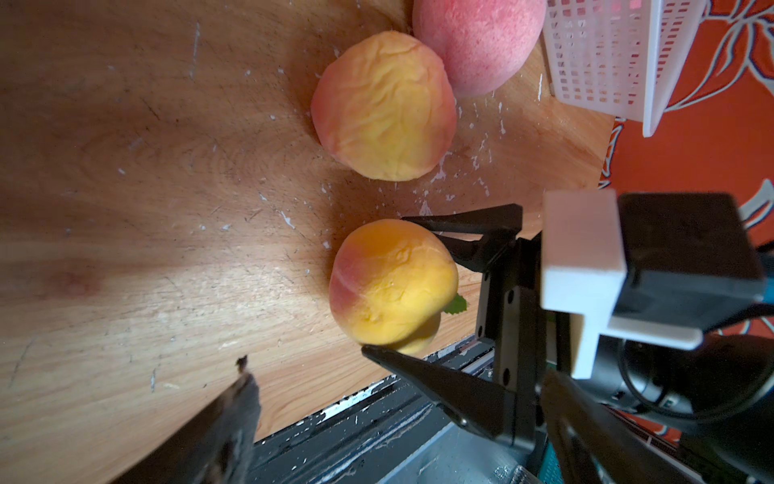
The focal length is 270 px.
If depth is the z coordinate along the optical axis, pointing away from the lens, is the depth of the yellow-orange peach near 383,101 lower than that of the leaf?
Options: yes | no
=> yes
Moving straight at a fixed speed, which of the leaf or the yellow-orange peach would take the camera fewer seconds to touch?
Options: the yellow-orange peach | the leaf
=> the yellow-orange peach
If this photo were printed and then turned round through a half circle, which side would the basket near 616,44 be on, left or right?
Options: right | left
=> left
